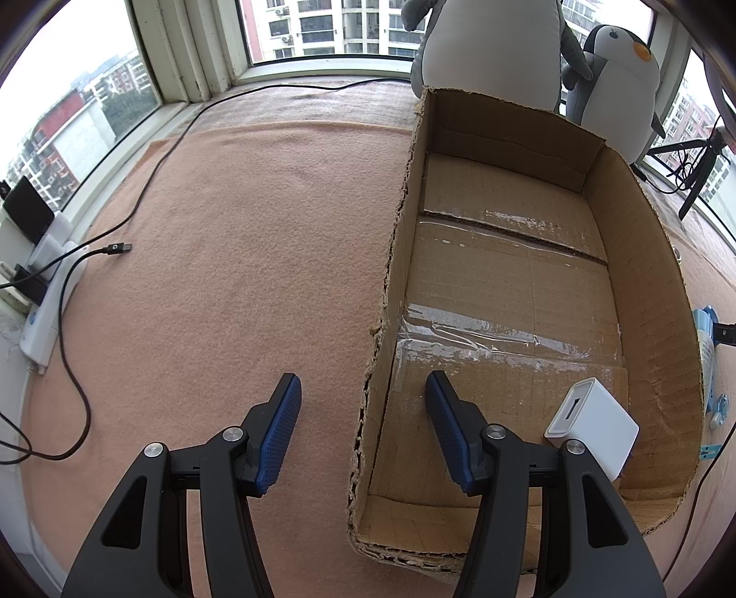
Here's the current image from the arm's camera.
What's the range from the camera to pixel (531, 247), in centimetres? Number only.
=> 17
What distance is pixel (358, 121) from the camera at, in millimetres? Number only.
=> 244
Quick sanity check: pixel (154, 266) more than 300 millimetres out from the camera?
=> no
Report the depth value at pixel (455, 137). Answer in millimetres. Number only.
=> 195
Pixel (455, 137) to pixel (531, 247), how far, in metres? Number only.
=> 0.11
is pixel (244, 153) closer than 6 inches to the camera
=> no
